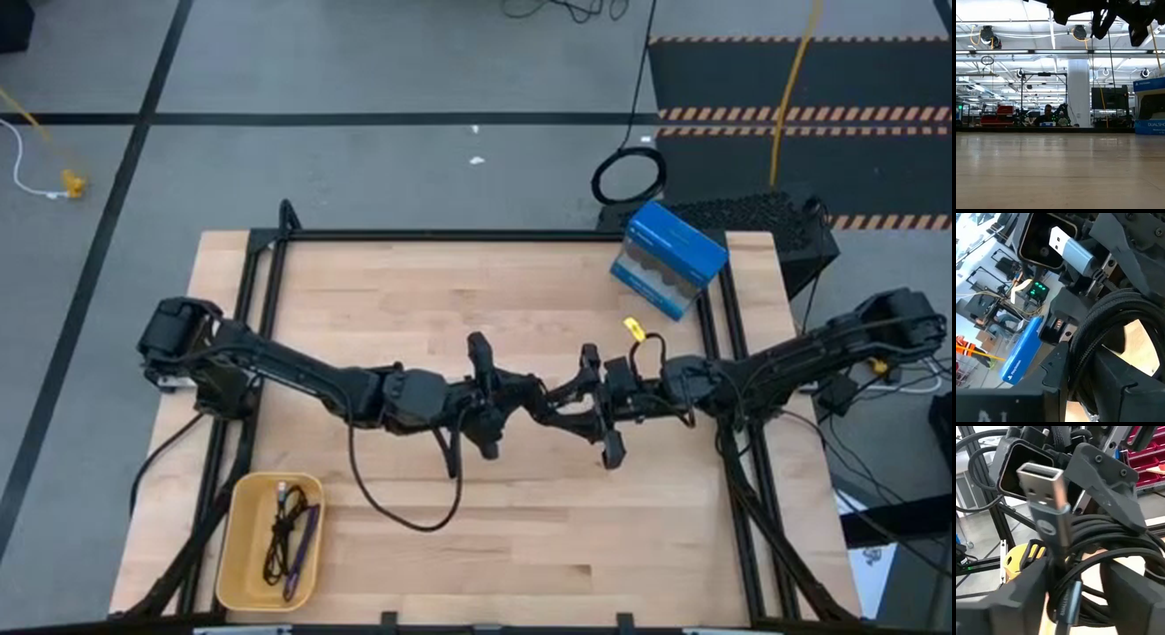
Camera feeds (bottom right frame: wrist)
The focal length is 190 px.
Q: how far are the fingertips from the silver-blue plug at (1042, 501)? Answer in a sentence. The silver-blue plug at (1042, 501) is located 5.0 cm from the end effector's fingertips.
